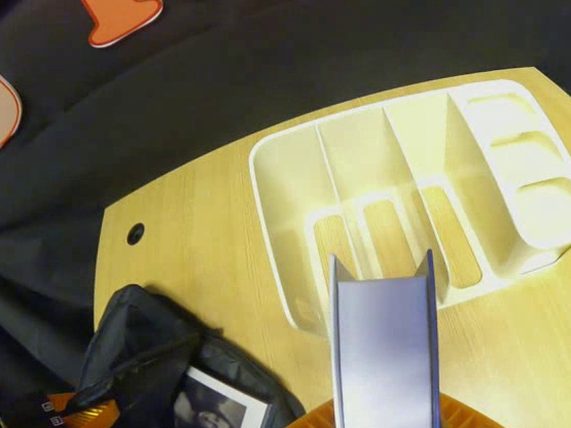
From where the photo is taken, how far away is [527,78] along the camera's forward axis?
0.499 m

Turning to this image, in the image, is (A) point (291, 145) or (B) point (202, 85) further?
(B) point (202, 85)

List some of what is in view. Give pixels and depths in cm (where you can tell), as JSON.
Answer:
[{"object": "table", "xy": [541, 336], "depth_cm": 26.9}, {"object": "book", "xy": [216, 419], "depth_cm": 35.8}, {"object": "white bookshelf", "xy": [419, 192]}]

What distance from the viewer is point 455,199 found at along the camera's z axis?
0.417 meters

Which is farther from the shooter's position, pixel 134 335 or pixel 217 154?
pixel 217 154

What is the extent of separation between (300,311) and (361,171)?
0.221m

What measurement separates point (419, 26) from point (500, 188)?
1.213ft

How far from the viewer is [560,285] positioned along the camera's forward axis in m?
0.290

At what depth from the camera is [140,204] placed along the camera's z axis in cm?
74.3

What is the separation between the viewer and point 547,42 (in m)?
0.425

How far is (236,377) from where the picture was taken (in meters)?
0.398

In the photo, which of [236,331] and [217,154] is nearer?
[236,331]

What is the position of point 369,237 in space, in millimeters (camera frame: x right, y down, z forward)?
(116, 36, 443)

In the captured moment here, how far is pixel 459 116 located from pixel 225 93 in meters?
0.392

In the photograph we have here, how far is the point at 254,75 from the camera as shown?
20.24 inches

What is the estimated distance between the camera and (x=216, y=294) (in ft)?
1.658

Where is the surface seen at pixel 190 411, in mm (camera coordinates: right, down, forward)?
(-157, 298, 377)

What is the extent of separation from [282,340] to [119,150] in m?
0.524
